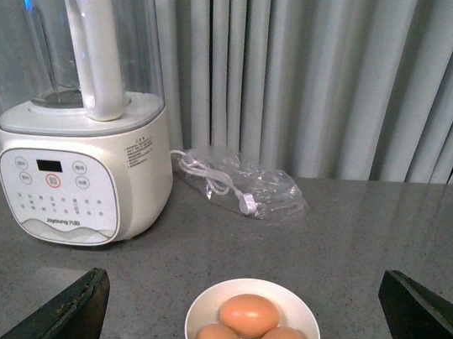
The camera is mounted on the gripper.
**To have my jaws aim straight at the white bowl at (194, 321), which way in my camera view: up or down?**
Down

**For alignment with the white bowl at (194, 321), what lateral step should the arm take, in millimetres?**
24 mm to the left

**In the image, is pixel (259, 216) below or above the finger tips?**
Above

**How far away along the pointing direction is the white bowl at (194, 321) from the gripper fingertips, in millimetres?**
142 mm

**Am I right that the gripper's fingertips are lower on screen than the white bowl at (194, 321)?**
No

